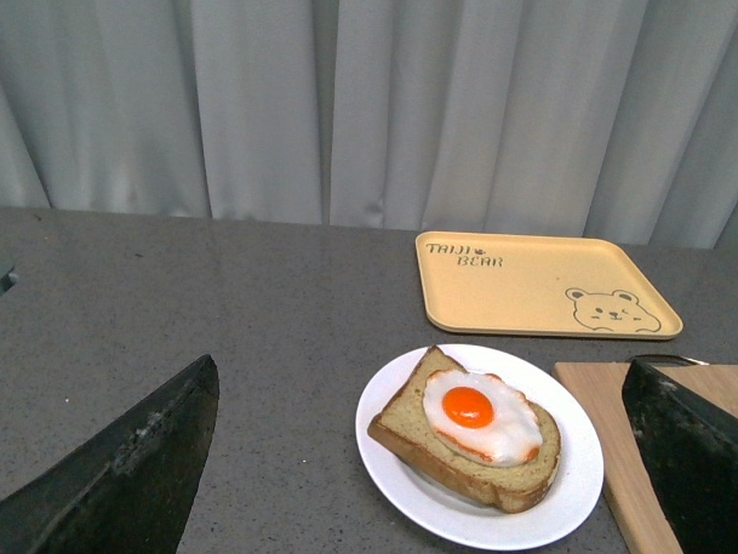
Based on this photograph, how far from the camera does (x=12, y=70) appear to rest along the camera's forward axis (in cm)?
65.8

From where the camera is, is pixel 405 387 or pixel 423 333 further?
pixel 423 333

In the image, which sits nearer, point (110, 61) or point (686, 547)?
point (686, 547)

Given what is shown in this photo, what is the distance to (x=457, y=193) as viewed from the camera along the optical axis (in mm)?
713

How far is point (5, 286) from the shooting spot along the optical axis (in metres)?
0.584

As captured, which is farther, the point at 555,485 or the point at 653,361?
the point at 653,361

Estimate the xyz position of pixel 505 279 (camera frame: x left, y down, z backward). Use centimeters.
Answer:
(-18.4, 0.3, -65.0)

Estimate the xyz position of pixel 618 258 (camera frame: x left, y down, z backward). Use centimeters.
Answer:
(-36.9, -2.7, -70.9)

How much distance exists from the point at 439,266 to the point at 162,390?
60.2 cm

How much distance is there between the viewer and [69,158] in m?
0.726

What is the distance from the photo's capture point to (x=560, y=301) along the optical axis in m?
0.615

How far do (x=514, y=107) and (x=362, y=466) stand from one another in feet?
1.651

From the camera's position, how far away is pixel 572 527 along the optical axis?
1.067ft

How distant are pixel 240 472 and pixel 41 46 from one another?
61.9 centimetres

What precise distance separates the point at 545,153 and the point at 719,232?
0.326 meters

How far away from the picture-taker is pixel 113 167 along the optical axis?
731 mm

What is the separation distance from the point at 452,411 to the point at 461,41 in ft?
1.488

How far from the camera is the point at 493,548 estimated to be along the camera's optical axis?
0.311 metres

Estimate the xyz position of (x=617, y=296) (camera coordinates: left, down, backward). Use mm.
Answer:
(-326, 26, -629)

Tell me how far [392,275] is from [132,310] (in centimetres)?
31.9

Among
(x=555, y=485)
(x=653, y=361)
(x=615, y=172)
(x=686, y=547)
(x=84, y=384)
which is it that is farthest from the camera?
(x=615, y=172)

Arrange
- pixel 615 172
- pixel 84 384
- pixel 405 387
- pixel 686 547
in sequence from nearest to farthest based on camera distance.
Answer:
pixel 686 547, pixel 405 387, pixel 84 384, pixel 615 172

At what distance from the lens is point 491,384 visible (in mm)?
409
